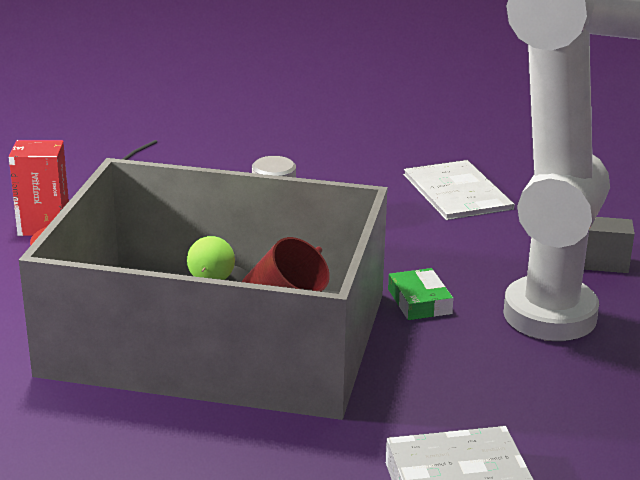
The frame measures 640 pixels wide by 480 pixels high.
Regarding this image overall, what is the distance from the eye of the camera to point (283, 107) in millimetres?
2358

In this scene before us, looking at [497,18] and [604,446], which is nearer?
[604,446]

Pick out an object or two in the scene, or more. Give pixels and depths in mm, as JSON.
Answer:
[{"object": "book", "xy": [458, 190], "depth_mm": 2031}]

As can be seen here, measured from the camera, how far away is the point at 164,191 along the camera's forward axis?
5.702 ft

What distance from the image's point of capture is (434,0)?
2954 mm

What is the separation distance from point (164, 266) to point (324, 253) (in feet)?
0.793

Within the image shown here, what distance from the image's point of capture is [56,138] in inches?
87.21

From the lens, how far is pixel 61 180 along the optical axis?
1870mm

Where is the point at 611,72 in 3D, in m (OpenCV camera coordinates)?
(0.600, -0.345, 2.549)

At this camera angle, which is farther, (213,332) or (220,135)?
(220,135)

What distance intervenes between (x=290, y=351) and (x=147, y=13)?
1.559 m

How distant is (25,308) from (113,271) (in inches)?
5.36

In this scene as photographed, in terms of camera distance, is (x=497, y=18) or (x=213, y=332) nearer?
(x=213, y=332)

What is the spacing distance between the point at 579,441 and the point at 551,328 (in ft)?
0.701

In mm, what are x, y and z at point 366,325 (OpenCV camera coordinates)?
(61, 112, 1619)

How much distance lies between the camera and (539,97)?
154.0 cm

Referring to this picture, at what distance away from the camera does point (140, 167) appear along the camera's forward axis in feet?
5.668

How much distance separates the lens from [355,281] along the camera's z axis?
147.4 cm
